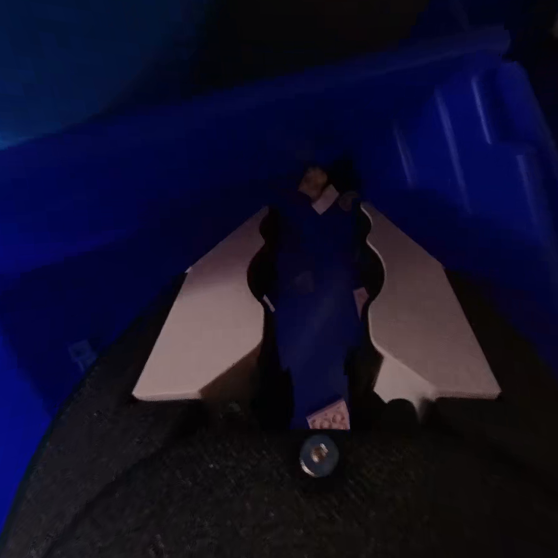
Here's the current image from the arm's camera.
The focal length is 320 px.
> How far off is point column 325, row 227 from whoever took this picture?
0.176 m
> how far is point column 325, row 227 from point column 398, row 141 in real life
0.063 m
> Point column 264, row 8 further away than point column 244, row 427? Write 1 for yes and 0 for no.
1
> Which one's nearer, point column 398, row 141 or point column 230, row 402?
Point column 230, row 402
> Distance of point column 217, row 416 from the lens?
0.072 m
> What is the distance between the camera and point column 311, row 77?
0.068 m
